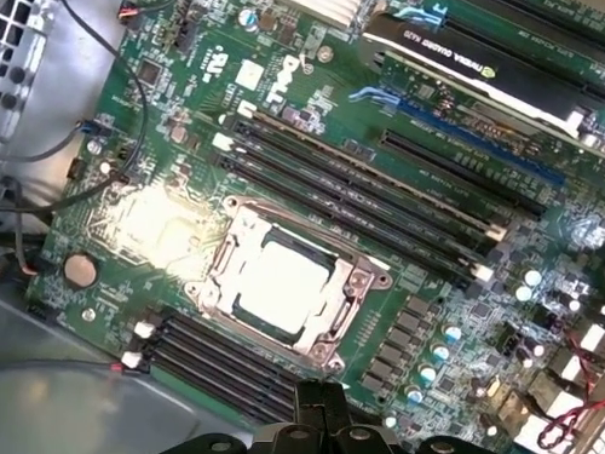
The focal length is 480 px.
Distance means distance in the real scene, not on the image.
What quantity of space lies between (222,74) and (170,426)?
196 mm

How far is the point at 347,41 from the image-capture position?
0.255m

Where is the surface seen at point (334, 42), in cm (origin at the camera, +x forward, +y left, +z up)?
(25.6, -1.7, 9.6)

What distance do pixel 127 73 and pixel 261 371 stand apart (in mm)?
187

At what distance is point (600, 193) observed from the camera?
0.227 metres

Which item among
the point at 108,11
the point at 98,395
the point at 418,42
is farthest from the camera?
the point at 108,11

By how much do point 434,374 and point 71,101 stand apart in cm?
26.9

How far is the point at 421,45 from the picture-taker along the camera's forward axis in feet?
0.604

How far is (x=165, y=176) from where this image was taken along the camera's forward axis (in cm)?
27.3

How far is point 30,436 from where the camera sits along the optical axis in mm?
202

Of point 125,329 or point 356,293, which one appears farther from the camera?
point 125,329

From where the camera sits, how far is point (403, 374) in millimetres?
267

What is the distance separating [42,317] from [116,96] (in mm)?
140

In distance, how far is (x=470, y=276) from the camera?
25.7cm

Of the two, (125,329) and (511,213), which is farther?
(125,329)

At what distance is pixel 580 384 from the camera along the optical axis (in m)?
0.243

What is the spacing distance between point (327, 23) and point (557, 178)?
0.140 metres

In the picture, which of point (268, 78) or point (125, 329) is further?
point (125, 329)

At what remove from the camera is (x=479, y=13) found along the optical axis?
24.6 cm

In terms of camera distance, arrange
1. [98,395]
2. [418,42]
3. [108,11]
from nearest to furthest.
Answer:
[418,42]
[98,395]
[108,11]

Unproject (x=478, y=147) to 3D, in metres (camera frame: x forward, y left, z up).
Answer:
(0.247, -0.089, 0.040)

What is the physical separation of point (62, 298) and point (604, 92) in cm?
31.7

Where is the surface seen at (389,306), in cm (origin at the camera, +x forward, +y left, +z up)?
(26.5, -4.8, -4.5)
